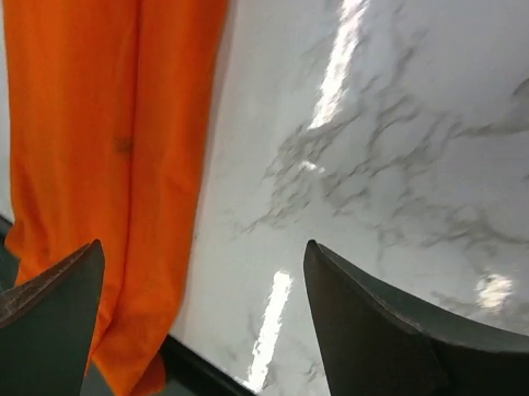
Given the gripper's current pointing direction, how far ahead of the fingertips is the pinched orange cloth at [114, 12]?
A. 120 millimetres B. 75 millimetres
A
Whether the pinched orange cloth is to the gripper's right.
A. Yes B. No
B
